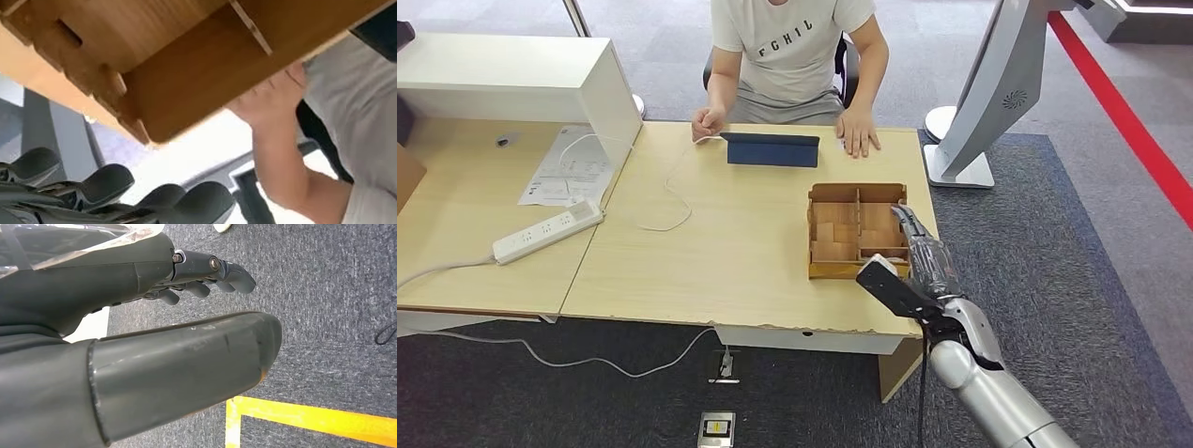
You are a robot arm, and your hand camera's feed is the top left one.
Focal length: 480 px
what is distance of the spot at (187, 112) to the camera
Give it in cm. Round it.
32 cm
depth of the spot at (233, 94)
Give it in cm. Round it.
31 cm
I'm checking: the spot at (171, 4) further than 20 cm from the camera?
yes
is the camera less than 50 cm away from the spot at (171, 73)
yes
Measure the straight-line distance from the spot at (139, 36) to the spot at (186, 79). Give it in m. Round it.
0.04 m
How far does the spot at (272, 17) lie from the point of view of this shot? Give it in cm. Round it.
31 cm
